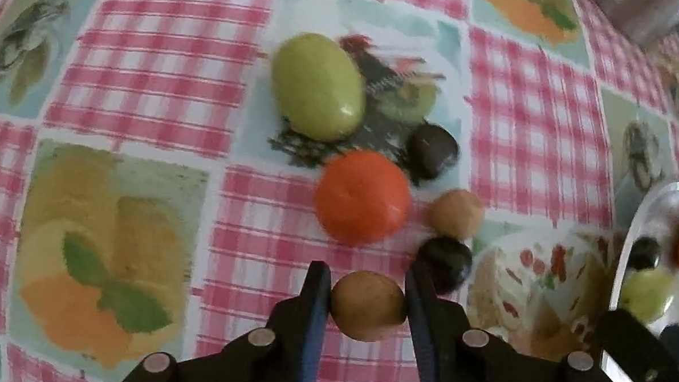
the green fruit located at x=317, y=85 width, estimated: 1.5 inches
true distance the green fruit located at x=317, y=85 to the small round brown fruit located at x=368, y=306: 3.4 inches
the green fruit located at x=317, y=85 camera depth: 5.4 inches
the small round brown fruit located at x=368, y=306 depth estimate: 4.1 inches
